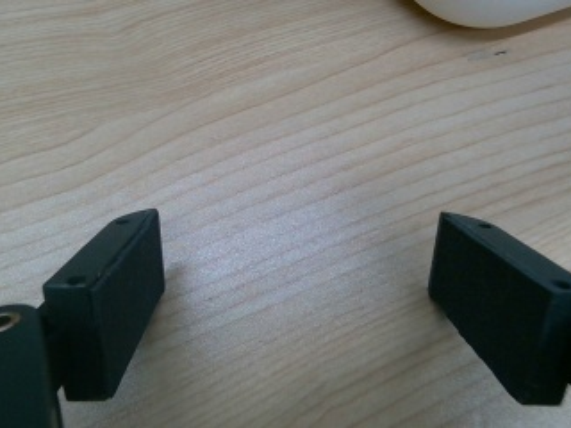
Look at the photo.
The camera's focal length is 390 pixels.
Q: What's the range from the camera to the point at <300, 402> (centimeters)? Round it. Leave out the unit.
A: 9
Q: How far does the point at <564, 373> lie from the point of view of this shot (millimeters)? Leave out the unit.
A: 68
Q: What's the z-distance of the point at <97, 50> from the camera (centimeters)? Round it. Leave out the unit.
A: 15
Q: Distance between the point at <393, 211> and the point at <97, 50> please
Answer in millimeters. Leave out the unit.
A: 125
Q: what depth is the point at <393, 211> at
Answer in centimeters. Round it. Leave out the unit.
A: 12
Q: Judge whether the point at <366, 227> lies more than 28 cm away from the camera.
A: no
